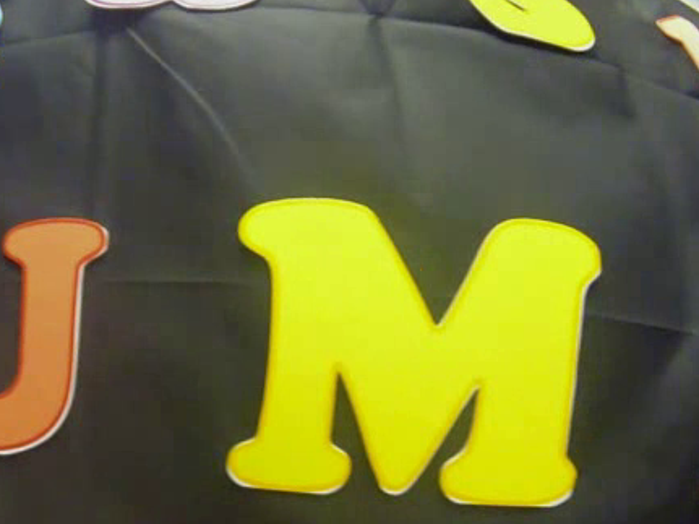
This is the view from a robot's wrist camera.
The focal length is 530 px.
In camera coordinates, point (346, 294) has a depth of 19.3 inches.
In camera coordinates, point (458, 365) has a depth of 18.9 inches.
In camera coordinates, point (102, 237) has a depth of 19.7 inches.
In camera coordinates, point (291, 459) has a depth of 18.0 inches.
